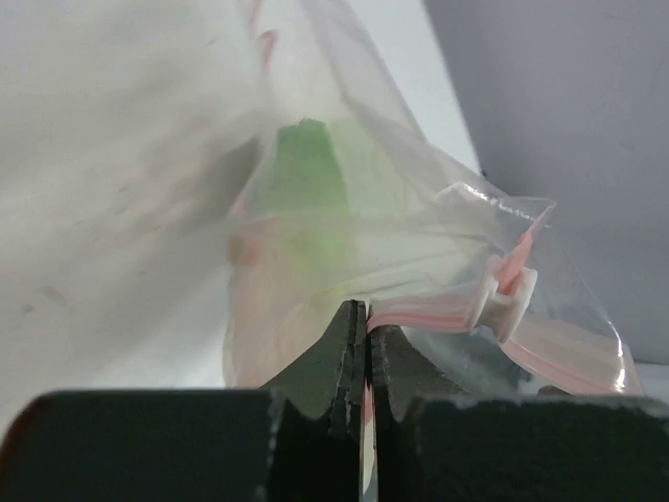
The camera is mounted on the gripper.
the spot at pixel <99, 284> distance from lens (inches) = 13.4
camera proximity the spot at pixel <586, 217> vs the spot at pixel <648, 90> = spot at pixel <648, 90>
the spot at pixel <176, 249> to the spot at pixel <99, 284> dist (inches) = 2.3
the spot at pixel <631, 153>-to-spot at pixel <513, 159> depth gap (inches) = 4.2
